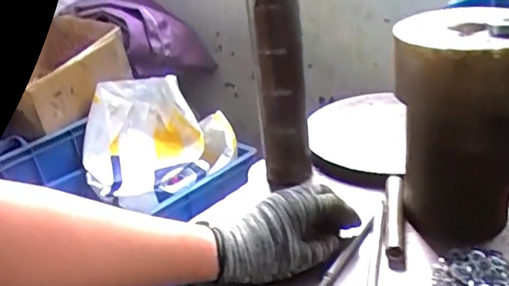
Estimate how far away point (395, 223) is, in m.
0.600
